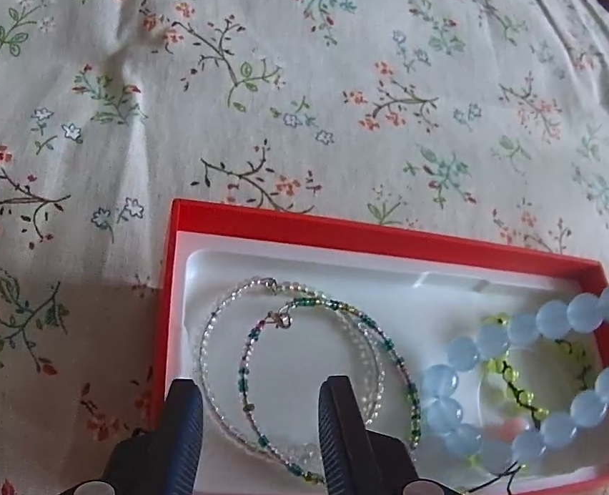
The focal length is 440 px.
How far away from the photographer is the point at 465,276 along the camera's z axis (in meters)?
0.194

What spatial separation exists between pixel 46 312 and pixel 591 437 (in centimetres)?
21.5

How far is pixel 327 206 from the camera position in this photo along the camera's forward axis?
0.239 m

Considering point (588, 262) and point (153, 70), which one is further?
point (153, 70)

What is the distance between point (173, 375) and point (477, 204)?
0.195m

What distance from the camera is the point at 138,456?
8.9 centimetres

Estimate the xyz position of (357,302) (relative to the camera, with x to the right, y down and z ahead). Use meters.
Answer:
(0.018, 0.019, 0.179)

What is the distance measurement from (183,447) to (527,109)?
1.054ft

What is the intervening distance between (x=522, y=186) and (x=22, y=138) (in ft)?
0.875

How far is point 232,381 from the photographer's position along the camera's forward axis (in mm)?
151

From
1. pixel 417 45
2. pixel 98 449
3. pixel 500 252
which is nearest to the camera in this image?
pixel 98 449

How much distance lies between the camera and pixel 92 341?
17.7 centimetres

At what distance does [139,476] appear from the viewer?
0.083 meters

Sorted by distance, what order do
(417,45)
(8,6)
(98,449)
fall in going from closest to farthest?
(98,449)
(8,6)
(417,45)

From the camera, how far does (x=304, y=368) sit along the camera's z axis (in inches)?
6.37

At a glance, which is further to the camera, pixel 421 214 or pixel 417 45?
pixel 417 45

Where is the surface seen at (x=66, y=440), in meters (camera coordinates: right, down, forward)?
(-0.079, 0.065, 0.154)

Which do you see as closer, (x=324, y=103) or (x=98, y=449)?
(x=98, y=449)

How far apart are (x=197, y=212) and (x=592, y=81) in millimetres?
352

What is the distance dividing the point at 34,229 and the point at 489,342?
0.175 metres

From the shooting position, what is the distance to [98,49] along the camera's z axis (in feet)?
0.802

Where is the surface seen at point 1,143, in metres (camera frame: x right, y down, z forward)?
(-0.131, -0.046, 0.197)

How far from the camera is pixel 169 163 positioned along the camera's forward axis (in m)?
0.225
